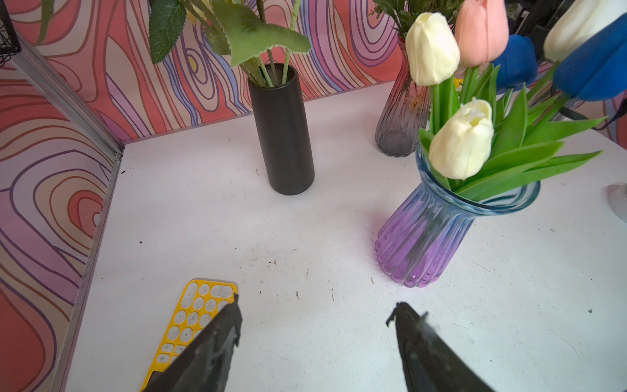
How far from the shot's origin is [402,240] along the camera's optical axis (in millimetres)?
284

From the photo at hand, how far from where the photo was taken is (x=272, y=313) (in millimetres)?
331

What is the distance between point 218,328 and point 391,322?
0.309 metres

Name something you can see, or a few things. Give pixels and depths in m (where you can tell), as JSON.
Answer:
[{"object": "smoky glass vase", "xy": [401, 119]}, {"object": "white table", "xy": [306, 220], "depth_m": 0.416}, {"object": "yellow keypad", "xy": [200, 312], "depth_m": 0.331}]

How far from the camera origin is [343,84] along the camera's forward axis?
0.662m

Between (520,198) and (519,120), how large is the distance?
0.059 metres

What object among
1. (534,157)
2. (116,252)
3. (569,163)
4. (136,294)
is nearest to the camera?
(534,157)

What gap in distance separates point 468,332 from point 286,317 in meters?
0.260

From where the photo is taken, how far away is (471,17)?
0.154 m

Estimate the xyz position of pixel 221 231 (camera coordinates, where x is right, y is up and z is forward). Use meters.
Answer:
(-0.176, -0.068, 0.411)

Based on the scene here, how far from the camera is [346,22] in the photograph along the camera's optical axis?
0.559 m

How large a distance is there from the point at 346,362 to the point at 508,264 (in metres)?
0.301

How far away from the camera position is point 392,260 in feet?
1.025

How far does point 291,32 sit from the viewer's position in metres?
0.156

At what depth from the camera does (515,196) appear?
0.179 meters

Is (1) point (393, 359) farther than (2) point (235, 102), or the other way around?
(2) point (235, 102)

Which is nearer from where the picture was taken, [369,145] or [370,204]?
[370,204]

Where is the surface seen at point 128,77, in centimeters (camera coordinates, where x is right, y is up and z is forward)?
(-42.1, 24.2, 49.2)
